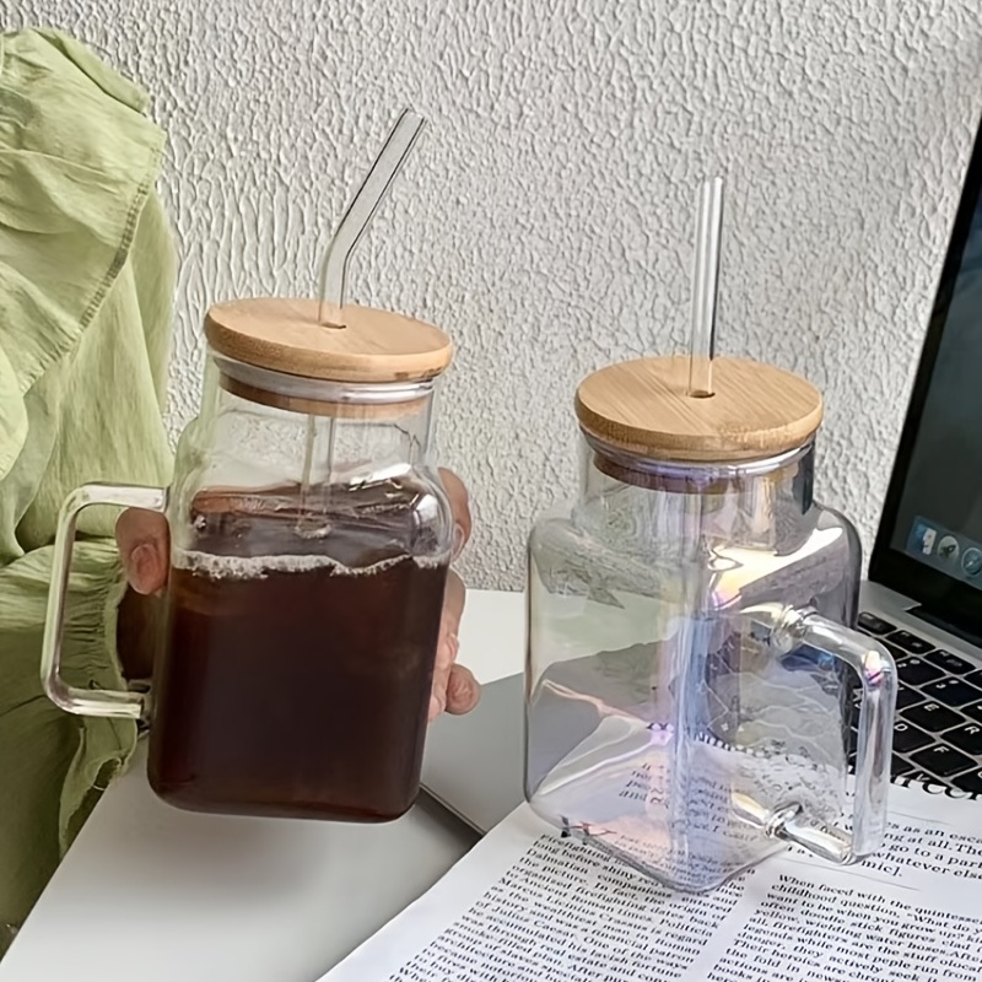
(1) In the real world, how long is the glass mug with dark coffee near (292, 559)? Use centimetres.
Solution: 20.4
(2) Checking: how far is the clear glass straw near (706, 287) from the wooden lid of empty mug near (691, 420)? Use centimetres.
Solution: 4.6
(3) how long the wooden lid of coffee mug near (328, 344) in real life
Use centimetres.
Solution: 6.8
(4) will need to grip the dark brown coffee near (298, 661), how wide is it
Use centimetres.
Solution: 7.7
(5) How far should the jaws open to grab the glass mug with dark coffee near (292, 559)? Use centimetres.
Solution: 11.1
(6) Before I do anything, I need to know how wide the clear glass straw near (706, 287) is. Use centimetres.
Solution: 0.7
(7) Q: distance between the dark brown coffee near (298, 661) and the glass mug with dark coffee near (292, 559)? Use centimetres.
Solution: 3.0
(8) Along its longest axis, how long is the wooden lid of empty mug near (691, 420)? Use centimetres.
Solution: 7.0
